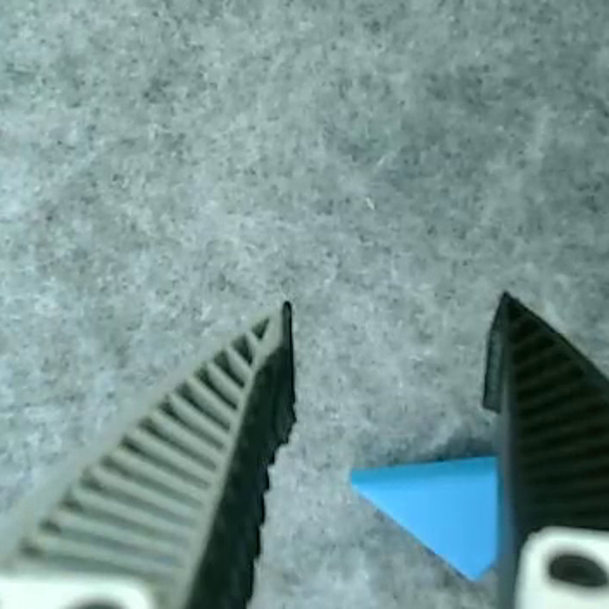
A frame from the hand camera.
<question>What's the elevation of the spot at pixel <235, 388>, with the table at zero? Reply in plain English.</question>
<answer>Its height is 2 inches.</answer>
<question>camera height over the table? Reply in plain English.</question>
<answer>The camera is at 6 inches.</answer>
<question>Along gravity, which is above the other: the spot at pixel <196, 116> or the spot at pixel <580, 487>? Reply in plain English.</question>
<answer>The spot at pixel <580, 487> is higher.</answer>
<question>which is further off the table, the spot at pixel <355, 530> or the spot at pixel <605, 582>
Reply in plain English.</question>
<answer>It's the spot at pixel <605, 582>.</answer>
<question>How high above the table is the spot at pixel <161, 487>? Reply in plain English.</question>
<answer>It's 3 inches up.</answer>
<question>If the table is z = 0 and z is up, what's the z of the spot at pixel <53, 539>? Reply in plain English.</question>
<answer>Its height is 3 inches.</answer>
